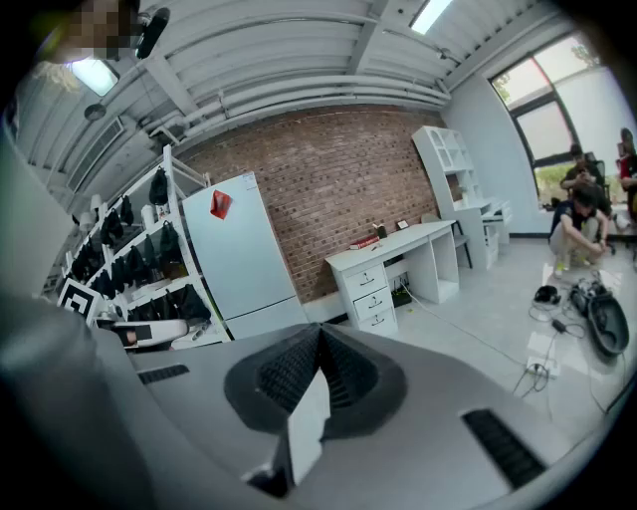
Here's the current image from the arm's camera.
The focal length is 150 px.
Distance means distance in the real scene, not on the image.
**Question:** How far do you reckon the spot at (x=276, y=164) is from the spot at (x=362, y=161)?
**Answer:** About 95.7 cm

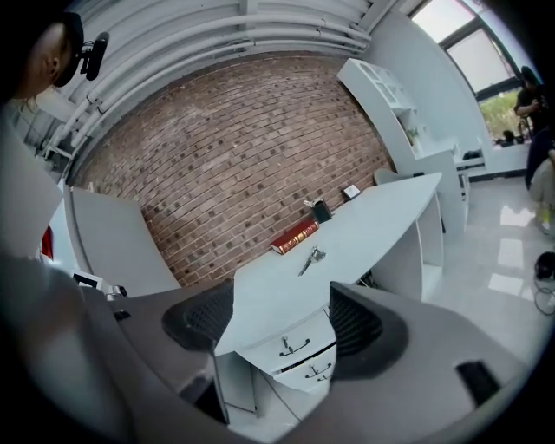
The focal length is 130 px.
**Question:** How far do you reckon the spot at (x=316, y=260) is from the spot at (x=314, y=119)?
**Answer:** About 106.7 cm

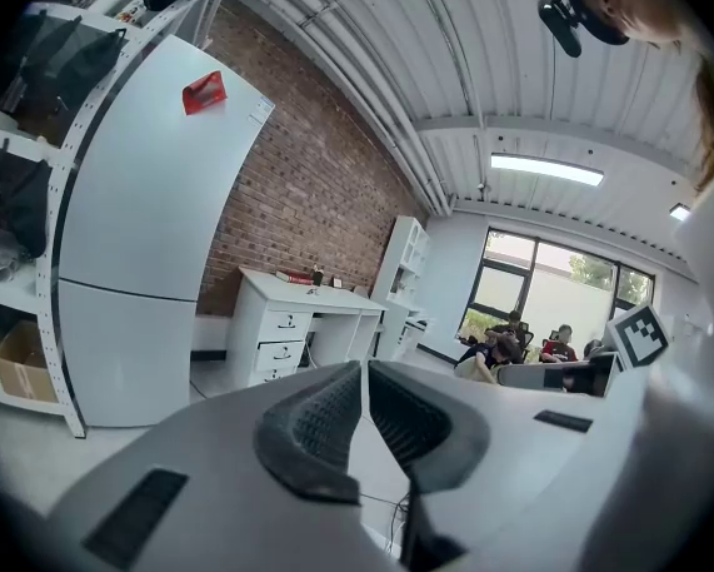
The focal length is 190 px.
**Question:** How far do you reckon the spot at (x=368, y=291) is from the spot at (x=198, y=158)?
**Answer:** About 223.5 cm

